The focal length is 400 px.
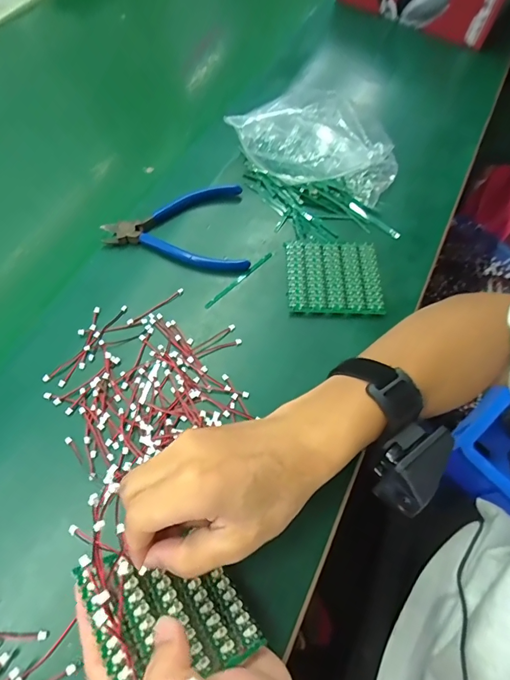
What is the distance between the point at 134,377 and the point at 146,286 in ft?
0.300

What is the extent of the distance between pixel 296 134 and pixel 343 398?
337mm

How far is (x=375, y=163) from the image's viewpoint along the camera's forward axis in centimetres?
44.9

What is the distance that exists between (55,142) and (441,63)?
2.600ft

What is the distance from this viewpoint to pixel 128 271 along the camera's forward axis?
38.0 centimetres

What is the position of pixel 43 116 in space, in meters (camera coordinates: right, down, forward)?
(-0.460, -0.484, 0.875)

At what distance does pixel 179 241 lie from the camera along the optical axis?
0.391 metres

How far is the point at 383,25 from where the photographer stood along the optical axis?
0.680 m

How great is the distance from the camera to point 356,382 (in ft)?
0.886

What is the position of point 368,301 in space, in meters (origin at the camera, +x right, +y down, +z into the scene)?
(0.105, -0.035, 0.373)

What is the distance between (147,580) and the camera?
9.30 inches

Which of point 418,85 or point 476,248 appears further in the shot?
point 476,248

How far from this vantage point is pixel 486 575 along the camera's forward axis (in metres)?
0.371

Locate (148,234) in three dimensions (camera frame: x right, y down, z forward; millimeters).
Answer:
(-103, -102, 391)

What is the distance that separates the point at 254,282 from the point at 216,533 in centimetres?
22.7

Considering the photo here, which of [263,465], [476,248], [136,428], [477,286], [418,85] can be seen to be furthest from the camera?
[476,248]

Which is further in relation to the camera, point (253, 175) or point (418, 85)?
point (418, 85)

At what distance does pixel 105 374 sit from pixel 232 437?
0.489 feet

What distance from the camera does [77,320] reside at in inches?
13.91

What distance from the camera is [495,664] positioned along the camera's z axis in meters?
0.319

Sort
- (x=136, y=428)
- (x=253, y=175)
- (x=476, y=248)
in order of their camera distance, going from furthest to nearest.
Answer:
(x=476, y=248)
(x=253, y=175)
(x=136, y=428)

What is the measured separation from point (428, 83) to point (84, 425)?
772 millimetres
